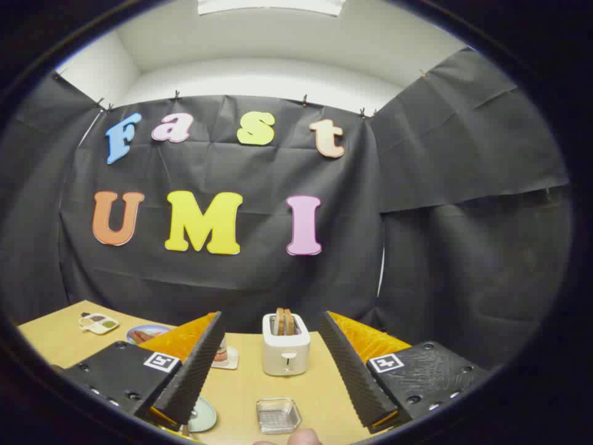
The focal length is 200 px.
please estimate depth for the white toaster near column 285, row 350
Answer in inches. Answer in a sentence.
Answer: The depth of the white toaster near column 285, row 350 is 14.5 in.
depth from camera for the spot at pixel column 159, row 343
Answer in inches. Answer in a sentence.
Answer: The spot at pixel column 159, row 343 lies at roughly 2.8 in from the camera.
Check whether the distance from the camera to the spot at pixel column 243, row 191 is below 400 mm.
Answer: no
